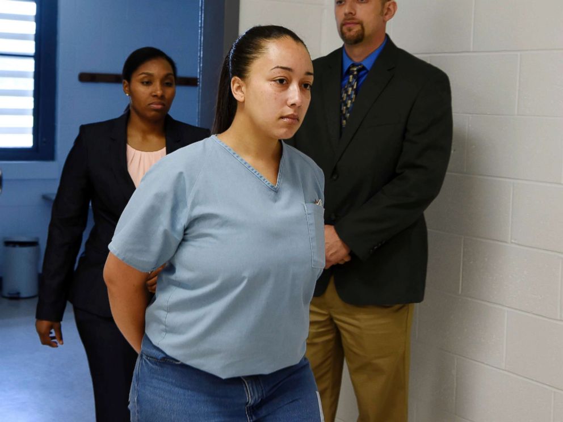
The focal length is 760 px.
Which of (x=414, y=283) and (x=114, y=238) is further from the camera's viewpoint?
(x=414, y=283)

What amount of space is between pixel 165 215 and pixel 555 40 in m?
1.43

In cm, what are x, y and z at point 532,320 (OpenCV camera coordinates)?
(77, 34, 233)

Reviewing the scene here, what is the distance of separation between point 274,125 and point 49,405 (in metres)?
2.62

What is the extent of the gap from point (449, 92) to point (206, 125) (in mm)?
1045

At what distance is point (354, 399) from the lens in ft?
9.59

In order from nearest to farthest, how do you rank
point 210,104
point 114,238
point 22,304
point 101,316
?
point 114,238
point 101,316
point 210,104
point 22,304

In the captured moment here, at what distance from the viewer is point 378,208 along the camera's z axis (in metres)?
2.21

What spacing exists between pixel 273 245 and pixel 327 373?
122 cm

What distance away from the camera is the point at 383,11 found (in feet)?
7.73

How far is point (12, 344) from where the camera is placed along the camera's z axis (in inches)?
176

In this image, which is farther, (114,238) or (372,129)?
(372,129)

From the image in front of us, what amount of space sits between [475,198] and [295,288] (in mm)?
1270

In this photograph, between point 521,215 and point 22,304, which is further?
point 22,304

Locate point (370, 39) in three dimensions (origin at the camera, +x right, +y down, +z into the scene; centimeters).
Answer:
(28, -53, 236)

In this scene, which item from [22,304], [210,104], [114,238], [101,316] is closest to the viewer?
[114,238]

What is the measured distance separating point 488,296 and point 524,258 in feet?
0.63

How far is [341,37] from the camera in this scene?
7.80ft

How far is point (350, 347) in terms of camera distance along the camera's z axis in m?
2.39

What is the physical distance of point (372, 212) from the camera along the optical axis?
2.21m

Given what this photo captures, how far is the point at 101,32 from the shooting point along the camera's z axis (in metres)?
5.54

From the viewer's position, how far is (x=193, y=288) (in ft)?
4.54

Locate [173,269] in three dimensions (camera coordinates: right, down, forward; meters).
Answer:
(-0.20, 0.11, 1.43)
